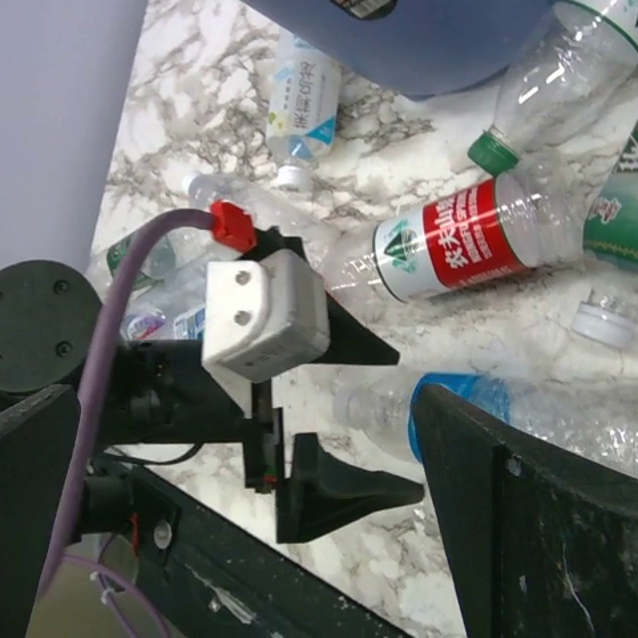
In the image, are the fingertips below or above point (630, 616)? above
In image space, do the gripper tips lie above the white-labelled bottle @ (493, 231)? no
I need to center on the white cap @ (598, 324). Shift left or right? right
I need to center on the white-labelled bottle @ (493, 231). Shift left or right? right
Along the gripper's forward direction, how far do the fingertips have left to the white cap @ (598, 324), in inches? 4.5
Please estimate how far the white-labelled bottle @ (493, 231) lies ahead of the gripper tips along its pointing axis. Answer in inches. 7.2
